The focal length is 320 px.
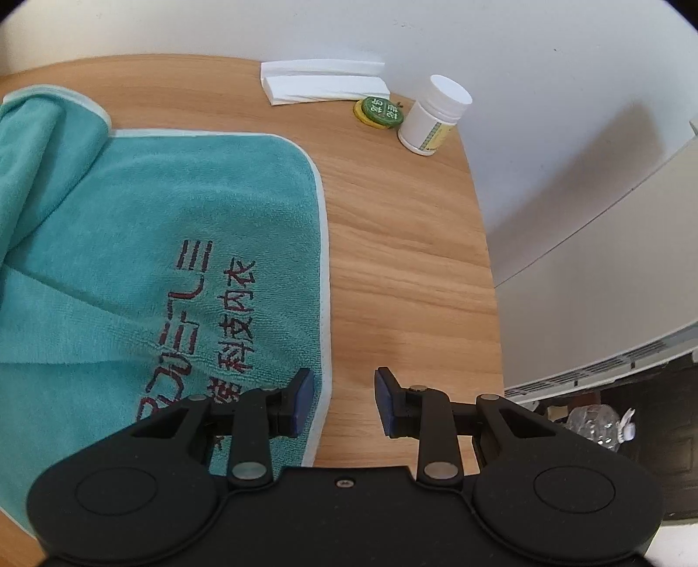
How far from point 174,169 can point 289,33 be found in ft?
0.632

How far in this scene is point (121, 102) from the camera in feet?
0.677

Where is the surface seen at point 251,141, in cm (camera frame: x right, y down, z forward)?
(-7.3, -13.0, 23.0)

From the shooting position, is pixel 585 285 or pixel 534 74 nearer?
pixel 534 74

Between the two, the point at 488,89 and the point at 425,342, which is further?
the point at 488,89

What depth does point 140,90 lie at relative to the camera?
218 mm

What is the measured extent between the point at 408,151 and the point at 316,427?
0.861 ft

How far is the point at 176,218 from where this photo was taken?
0.622ft

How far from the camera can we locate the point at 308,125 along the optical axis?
262 mm

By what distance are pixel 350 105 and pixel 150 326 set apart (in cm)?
28.0

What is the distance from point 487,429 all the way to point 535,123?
415mm

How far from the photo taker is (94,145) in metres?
0.175

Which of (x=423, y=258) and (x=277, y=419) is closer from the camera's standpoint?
(x=277, y=419)

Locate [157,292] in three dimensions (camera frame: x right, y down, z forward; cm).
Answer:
(-10.9, -0.6, 16.9)

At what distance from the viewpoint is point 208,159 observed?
8.32 inches

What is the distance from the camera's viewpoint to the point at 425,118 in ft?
0.814

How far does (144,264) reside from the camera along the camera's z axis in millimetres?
170

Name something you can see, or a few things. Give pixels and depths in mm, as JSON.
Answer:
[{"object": "teal towel", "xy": [143, 262], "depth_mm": 171}, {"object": "wooden worktop", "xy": [401, 262], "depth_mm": 235}]
